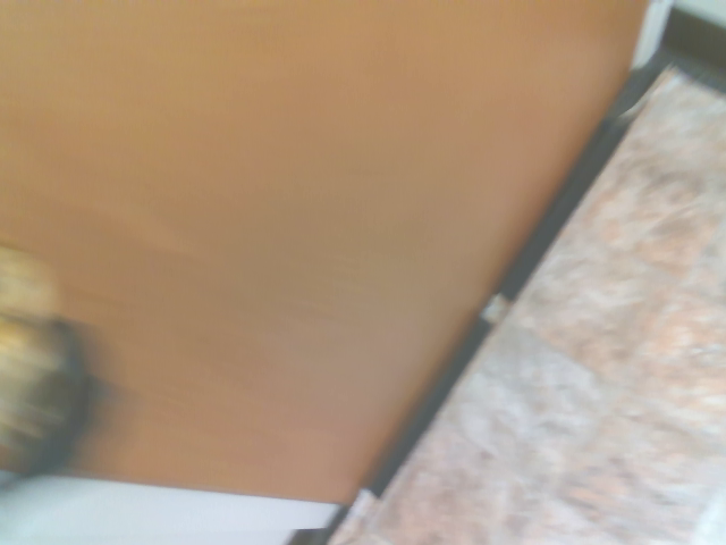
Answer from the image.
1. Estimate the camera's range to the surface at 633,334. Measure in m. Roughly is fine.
1.17
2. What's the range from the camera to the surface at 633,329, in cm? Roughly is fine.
117
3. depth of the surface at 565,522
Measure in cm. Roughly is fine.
109
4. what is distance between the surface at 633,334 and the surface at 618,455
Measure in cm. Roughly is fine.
20
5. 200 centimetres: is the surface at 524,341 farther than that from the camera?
No
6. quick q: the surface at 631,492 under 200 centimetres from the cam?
Yes
